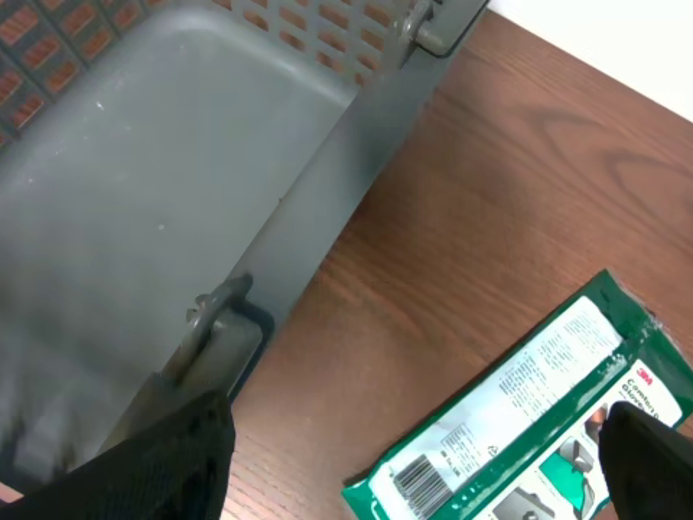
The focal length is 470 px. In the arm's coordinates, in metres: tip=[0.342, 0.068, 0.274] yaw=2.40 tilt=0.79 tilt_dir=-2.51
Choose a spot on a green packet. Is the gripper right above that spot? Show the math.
Green packet: pixel (498, 460)
Spot straight below the gripper: (335, 416)
Gap right in the picture ≈ 0.124 m
Gap up in the picture ≈ -0.030 m
Picture right, in the arm's axes = (cos(yaw), sin(yaw)) = (cos(2.40), sin(2.40)) = (-0.737, 0.675)
Picture up, in the arm's axes = (-sin(yaw), cos(yaw)) = (-0.675, -0.737)
Move = gap right × picture right + gap up × picture up = 0.124 × (-0.737, 0.675) + (-0.030) × (-0.675, -0.737) = (-0.071, 0.106) m
New position = tip + move = (0.342, 0.068) + (-0.071, 0.106) = (0.271, 0.174) m
Distance to move = √((-0.071)² + 0.106²) = 0.128 m
Lined up (within 0.02 m)? 0.128 ≥ 0.02, so no
